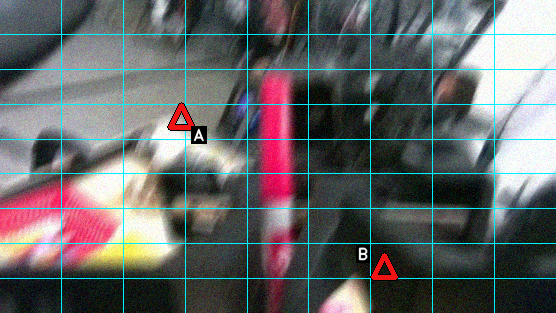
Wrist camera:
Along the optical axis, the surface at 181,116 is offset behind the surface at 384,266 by 259.4 cm.
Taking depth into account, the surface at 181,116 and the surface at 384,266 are 279.9 cm apart.
